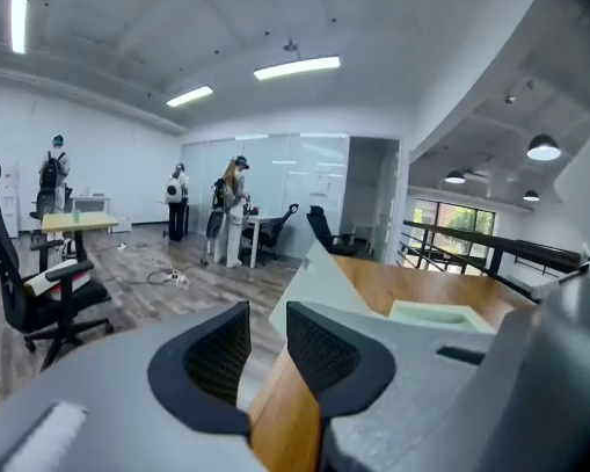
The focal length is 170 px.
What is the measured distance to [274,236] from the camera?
2.852 m

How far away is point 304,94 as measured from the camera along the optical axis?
280.0 centimetres

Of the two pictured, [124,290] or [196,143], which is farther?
[196,143]

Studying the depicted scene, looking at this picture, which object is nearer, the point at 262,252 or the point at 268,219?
the point at 268,219

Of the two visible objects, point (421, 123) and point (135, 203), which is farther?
point (135, 203)

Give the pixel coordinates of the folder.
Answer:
(336, 280)

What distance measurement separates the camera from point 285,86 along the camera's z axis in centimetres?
283.8

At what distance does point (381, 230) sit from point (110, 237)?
546.3 centimetres

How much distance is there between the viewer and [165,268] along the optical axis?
1.919 metres

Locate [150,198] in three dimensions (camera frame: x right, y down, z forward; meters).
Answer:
(-3.750, -0.912, 3.549)

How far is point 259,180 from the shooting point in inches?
131.68

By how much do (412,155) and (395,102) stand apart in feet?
3.222

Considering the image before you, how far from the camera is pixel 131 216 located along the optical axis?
316.6 cm

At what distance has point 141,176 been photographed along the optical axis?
10.417 ft

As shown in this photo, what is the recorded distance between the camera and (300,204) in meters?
3.213

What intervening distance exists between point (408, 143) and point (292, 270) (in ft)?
9.430

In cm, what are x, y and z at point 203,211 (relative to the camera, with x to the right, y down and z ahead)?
(-220.7, -57.0, 382.3)

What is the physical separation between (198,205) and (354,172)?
470.7 cm
